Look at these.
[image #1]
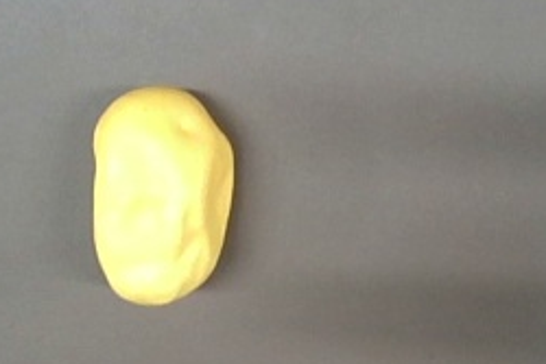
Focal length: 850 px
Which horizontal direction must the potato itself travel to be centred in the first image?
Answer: right
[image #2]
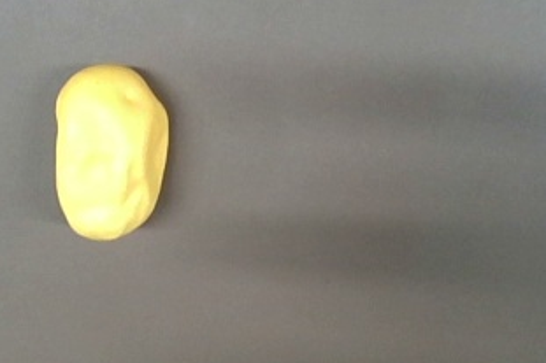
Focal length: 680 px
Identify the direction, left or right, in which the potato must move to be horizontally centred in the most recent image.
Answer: right
